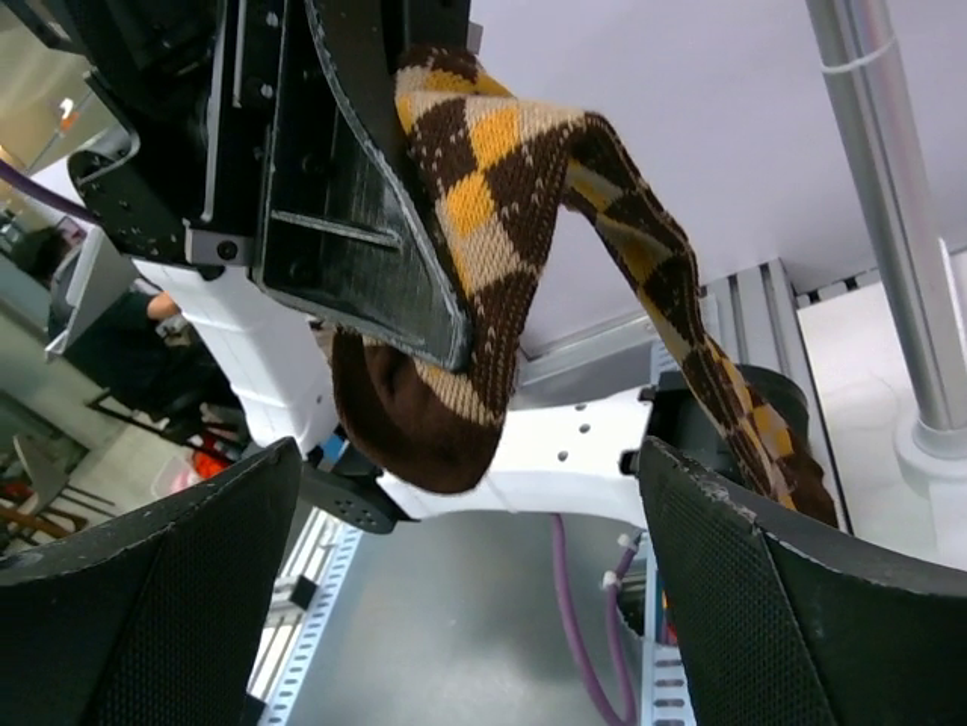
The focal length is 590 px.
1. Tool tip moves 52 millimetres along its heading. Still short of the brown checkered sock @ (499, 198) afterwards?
No
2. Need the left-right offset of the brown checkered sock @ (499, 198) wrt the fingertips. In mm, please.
7 to the right
